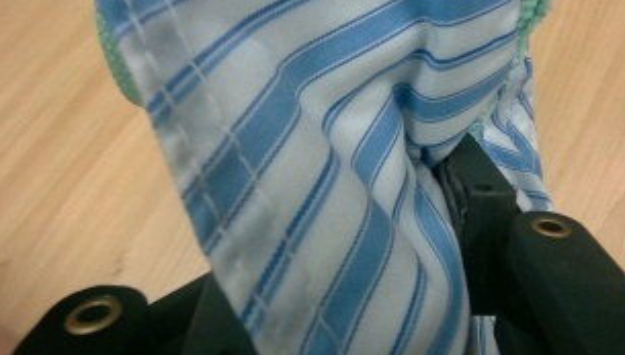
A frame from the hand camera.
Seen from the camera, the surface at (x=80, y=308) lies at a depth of 6.5 cm.
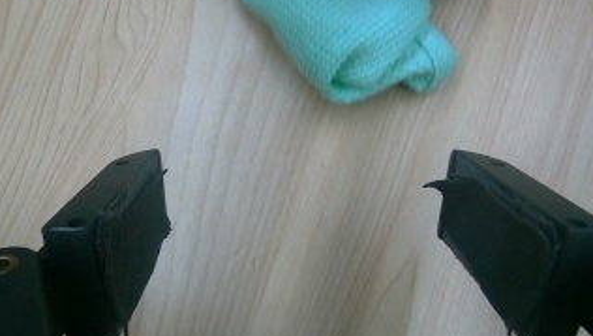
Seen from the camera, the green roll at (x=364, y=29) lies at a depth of 14.0 cm.
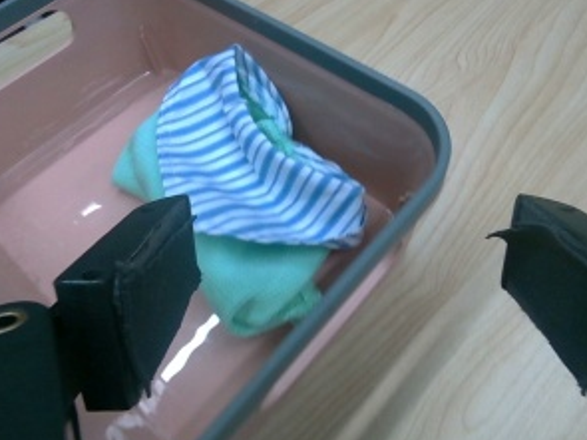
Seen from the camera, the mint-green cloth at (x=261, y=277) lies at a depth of 20.8 cm.
